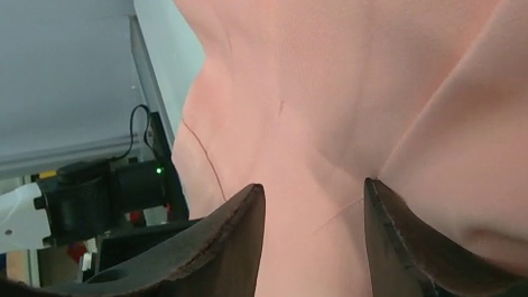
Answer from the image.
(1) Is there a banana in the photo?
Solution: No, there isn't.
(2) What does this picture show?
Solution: A robot gripper's dark fingers are over a piece of peach-pink fabric on a pale surface, with part of a white and black robot arm visible at the left.
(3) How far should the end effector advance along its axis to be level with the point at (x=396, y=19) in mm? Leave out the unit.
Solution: 36
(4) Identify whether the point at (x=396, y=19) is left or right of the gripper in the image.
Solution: right
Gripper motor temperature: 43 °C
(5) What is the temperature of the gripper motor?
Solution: The gripper motor is at 43 °C.
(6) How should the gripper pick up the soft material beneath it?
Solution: Pinch a raised fold of the fabric gently and lift it slowly so it doesn't slip or snag.
